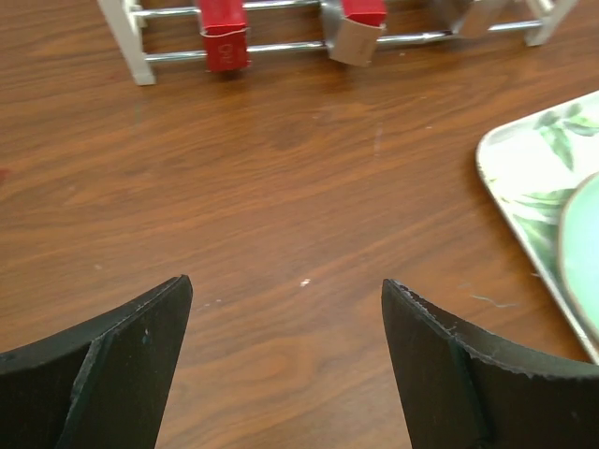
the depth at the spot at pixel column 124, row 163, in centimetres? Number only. 33.5
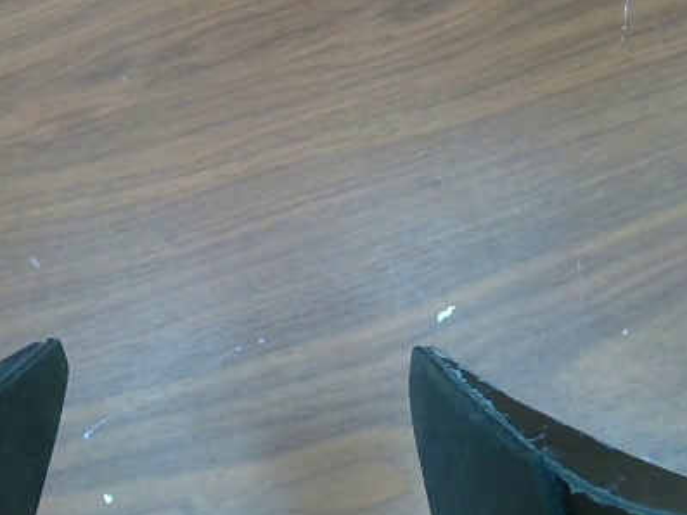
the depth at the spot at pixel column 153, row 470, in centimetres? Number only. 25.7
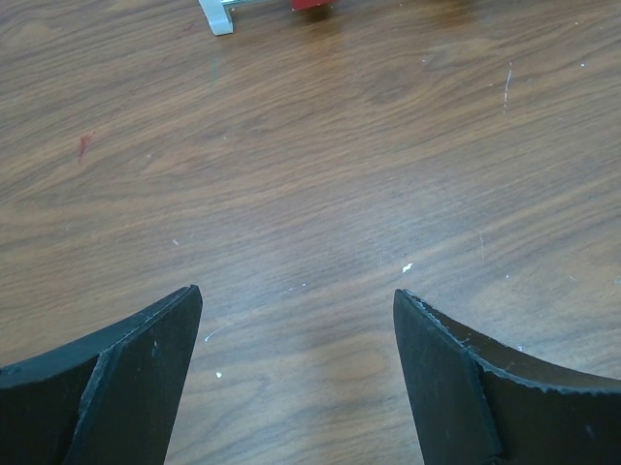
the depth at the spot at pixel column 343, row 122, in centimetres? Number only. 29.6
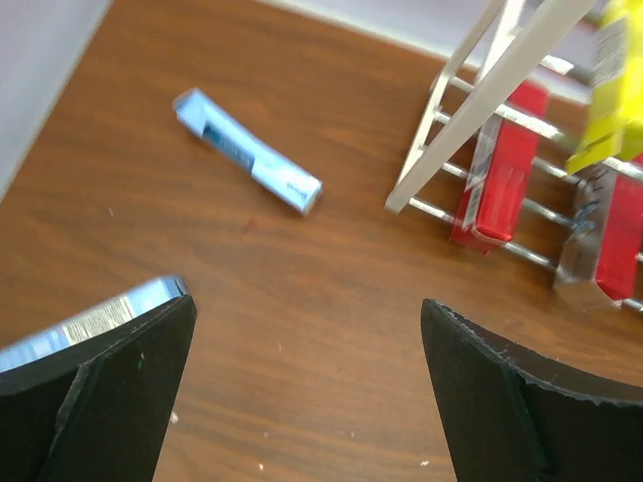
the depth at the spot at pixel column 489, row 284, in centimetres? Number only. 42.7
